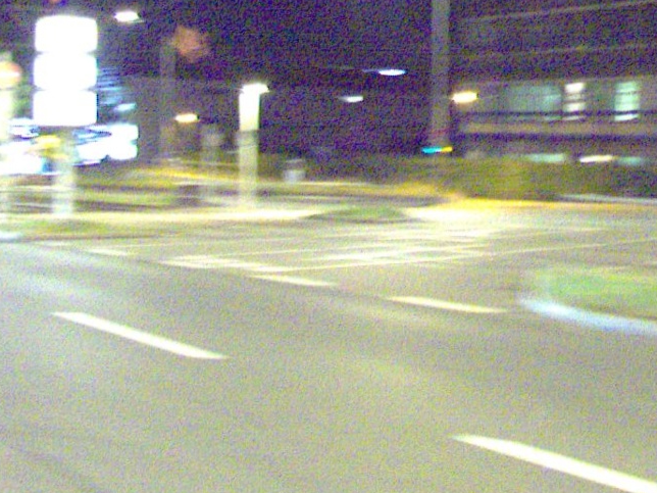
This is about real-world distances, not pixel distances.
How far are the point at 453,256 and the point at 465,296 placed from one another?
20.1 ft

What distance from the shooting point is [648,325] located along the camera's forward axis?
7939 mm

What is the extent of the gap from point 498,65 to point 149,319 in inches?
2029

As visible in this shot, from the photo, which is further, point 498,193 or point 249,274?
point 498,193

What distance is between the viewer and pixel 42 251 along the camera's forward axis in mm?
18982

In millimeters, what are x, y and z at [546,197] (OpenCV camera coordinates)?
(10755, -2297, 49323)

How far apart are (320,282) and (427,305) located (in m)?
2.70

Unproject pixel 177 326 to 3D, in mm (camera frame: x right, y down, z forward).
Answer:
(-1330, 686, 9499)

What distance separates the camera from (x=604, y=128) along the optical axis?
52.6 metres

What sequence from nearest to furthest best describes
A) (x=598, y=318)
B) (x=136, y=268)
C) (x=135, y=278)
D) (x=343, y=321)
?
(x=598, y=318) → (x=343, y=321) → (x=135, y=278) → (x=136, y=268)

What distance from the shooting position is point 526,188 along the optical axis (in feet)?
165

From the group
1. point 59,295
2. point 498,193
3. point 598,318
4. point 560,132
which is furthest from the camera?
point 560,132

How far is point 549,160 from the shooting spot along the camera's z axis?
5768cm

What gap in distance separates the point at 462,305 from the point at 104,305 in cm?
372

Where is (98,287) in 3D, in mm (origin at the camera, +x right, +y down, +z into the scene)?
(-2749, 457, 12877)

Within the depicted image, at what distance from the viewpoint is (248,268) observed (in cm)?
1491

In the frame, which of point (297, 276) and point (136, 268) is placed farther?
point (136, 268)

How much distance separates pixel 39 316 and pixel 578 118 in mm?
46200

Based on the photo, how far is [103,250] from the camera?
19.2m

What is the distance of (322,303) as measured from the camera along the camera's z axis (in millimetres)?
10741

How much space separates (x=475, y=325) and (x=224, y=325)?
2270 millimetres

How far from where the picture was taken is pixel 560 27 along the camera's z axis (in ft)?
179

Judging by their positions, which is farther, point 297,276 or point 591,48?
point 591,48
